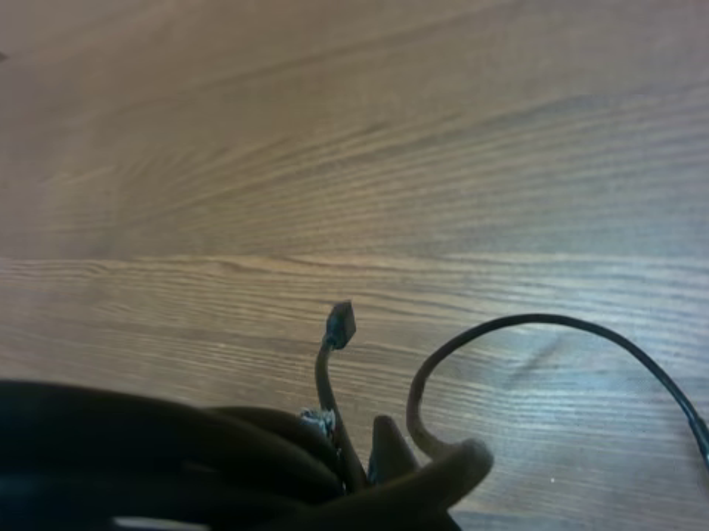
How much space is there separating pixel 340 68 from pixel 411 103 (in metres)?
0.095

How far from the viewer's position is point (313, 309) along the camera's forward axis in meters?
0.398

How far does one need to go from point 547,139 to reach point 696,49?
10.6cm

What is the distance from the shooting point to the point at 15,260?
0.653 meters

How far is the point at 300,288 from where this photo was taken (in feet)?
1.347

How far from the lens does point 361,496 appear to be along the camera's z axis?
0.063m

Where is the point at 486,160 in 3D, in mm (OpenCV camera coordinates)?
(100, -80, 360)

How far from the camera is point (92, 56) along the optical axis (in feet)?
2.332

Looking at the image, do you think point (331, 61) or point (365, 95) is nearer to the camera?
point (365, 95)

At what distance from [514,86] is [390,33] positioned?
0.141m

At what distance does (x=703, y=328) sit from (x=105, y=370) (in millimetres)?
521

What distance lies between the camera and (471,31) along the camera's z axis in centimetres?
39.8

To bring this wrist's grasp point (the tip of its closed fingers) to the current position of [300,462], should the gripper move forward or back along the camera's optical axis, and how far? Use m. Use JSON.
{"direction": "back", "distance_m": 0.022}

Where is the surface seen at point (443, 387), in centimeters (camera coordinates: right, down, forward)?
(6.2, 8.4, 32.9)

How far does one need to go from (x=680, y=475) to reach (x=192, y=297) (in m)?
0.405

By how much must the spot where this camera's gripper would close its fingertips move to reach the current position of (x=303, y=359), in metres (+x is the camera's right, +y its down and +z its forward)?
(-0.042, 0.042, 0.295)

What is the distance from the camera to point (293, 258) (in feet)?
1.390

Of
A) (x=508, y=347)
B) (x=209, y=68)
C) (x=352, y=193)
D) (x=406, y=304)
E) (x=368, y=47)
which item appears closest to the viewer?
(x=508, y=347)

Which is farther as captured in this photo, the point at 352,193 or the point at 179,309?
the point at 179,309

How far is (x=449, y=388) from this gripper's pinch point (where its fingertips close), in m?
0.246

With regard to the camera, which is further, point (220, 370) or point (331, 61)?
point (331, 61)

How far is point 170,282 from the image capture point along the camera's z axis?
49.1 cm

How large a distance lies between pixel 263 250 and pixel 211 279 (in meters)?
0.064

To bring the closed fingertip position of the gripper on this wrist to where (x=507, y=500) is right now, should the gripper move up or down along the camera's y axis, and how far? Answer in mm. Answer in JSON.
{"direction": "down", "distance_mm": 110}

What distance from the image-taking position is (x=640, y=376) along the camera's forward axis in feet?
0.905

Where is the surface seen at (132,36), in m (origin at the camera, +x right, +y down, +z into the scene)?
(-0.312, -0.323, 0.672)

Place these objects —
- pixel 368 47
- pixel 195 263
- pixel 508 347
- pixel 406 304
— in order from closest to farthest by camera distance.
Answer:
pixel 508 347 → pixel 406 304 → pixel 368 47 → pixel 195 263
